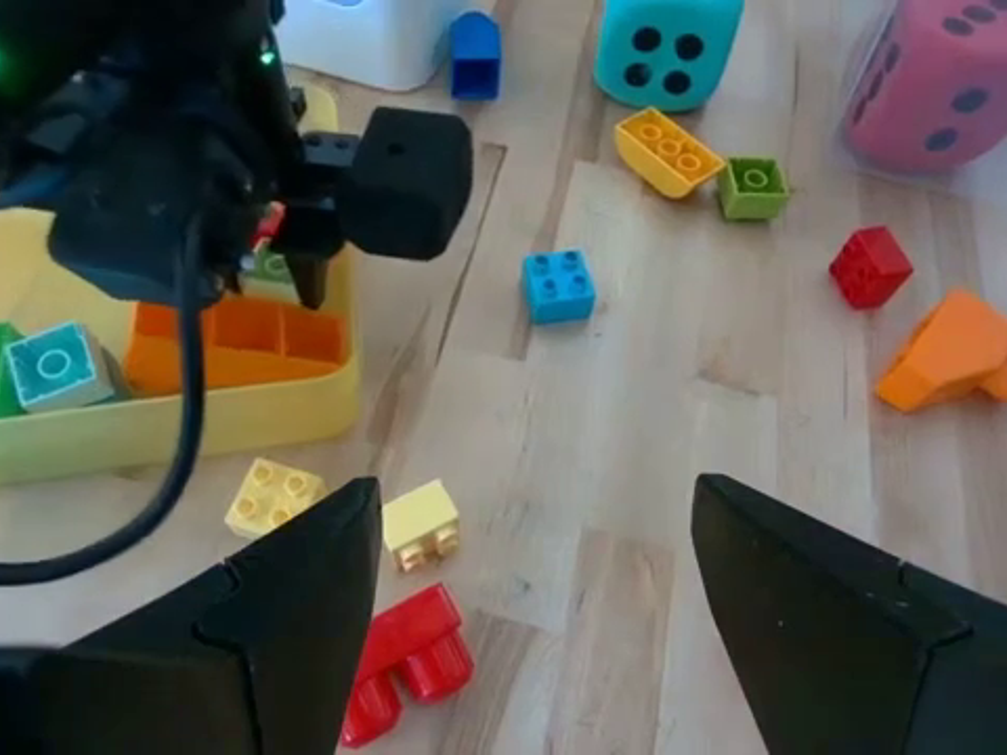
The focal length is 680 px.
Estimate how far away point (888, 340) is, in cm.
37.1
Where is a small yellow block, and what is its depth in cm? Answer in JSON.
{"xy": [422, 512], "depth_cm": 28.3}
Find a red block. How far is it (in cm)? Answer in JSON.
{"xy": [869, 269], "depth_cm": 36.2}
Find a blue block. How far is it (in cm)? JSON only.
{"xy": [556, 282], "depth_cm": 35.7}
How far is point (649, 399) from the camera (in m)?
0.348
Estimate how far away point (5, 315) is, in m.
0.361
